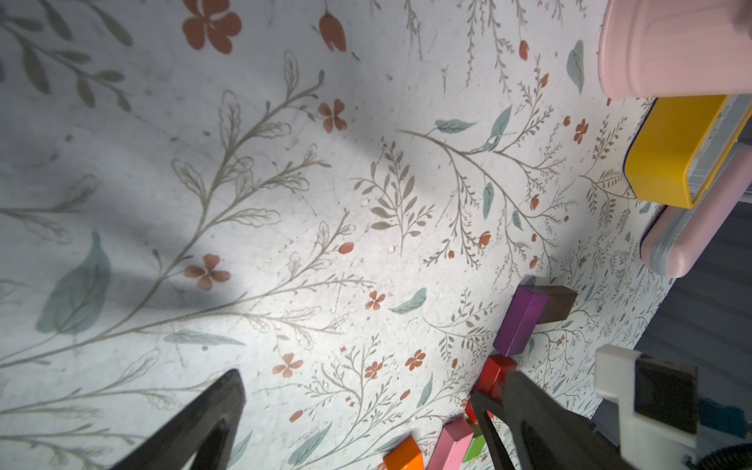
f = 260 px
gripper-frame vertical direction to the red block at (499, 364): down
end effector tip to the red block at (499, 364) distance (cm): 18.5
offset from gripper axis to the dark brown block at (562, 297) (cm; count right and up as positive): 17.3, -7.1
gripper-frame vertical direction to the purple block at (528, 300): down
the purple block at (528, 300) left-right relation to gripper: right
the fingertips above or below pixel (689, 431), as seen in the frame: above
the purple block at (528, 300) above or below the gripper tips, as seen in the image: above
